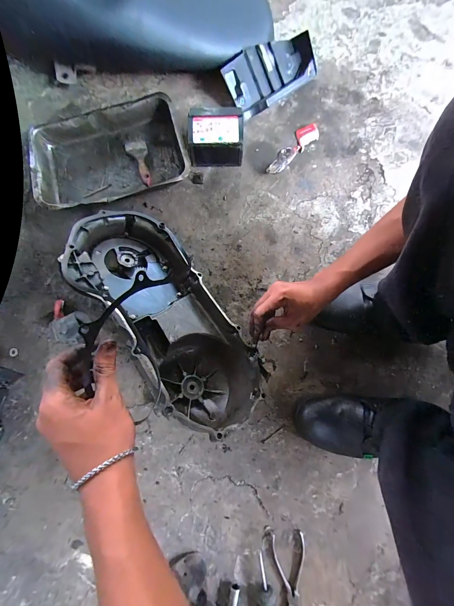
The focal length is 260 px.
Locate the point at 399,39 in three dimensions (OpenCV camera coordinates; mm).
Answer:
(403, -616, 603)

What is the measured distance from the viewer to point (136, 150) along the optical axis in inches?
20.81

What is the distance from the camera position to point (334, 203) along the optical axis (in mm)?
551

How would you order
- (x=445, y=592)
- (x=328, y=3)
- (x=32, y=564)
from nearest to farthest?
1. (x=445, y=592)
2. (x=32, y=564)
3. (x=328, y=3)

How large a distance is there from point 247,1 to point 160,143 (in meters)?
0.421

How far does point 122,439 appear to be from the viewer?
22.5 cm

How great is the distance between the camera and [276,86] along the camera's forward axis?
23.08 inches

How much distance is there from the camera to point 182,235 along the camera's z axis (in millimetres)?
545

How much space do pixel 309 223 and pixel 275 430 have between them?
0.416 m

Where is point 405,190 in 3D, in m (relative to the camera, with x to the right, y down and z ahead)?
(0.383, -0.242, 0.553)

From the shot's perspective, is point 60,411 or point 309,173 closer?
point 60,411

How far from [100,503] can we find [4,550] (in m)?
0.462

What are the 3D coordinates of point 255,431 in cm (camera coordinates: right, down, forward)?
(5.2, 23.8, 47.6)

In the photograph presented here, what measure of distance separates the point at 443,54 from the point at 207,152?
613mm

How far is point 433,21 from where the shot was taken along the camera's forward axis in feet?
2.023

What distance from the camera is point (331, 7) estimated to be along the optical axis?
631 mm

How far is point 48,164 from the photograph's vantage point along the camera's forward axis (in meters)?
0.551

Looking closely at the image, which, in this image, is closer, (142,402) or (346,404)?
(346,404)

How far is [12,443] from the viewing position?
469mm

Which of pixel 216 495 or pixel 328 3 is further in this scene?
pixel 328 3

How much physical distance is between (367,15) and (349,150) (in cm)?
36.4

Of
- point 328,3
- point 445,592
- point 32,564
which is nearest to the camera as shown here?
point 445,592

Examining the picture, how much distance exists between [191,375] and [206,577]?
331 millimetres
